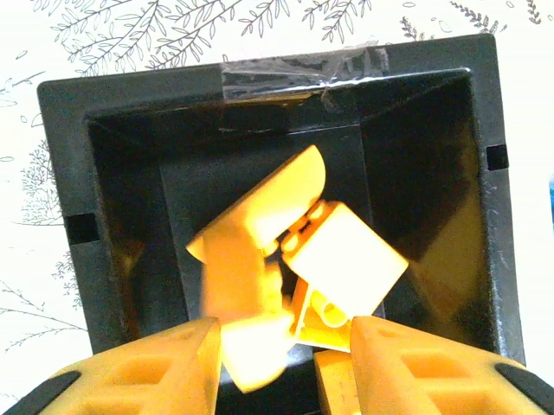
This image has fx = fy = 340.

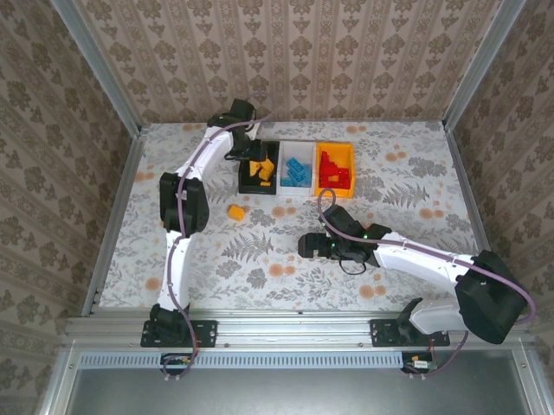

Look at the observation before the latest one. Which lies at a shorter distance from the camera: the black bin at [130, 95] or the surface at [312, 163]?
the black bin at [130, 95]

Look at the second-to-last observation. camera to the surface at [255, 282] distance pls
11.9 cm

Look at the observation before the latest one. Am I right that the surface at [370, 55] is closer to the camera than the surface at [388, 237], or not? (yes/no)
yes

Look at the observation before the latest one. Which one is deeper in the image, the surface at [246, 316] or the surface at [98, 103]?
the surface at [246, 316]

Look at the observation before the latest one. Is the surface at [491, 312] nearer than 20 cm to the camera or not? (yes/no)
yes

